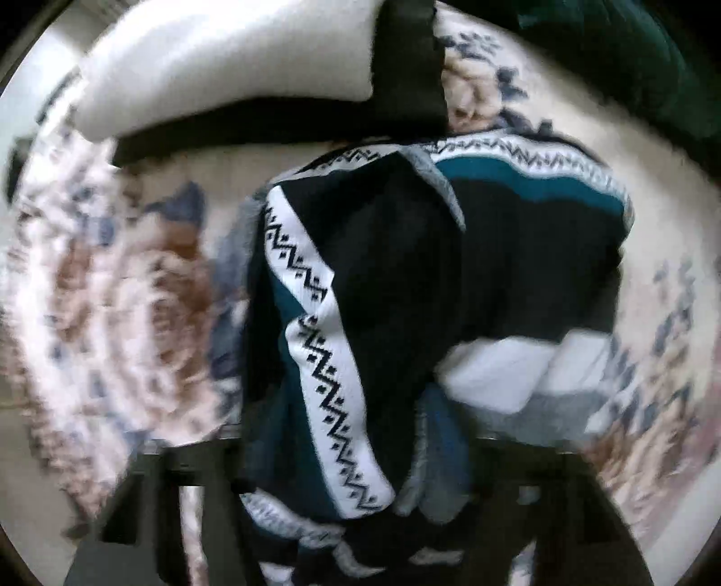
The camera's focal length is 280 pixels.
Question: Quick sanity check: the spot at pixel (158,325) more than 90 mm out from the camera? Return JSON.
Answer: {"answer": true}

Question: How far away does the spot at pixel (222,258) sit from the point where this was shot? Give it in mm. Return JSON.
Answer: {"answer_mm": 189}

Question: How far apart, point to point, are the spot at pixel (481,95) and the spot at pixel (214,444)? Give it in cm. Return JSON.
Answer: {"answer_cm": 28.1}

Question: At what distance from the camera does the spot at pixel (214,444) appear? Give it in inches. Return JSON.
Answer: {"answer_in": 2.6}

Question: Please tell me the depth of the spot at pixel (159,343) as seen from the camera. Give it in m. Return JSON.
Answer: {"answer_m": 0.189}

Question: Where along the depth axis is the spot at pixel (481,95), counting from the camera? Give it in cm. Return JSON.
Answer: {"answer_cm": 16.7}

